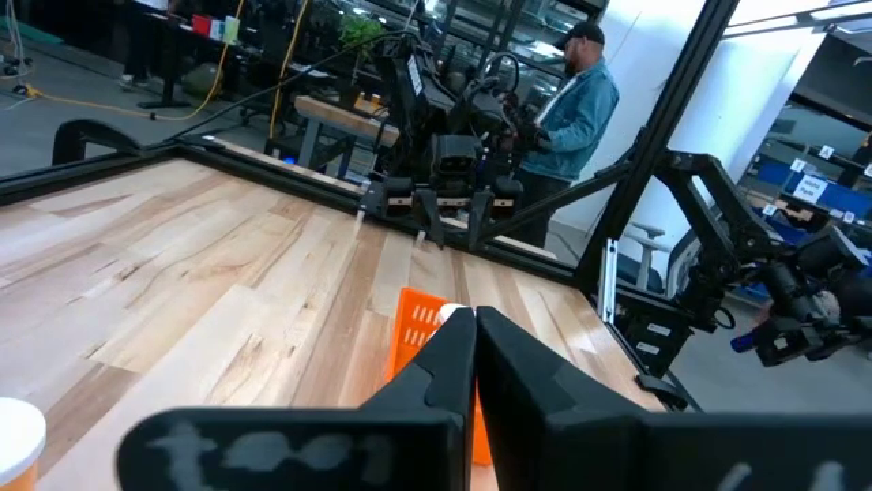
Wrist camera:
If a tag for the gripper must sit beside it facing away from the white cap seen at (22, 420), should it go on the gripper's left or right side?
Right.
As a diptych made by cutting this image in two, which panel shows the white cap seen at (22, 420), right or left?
Left.
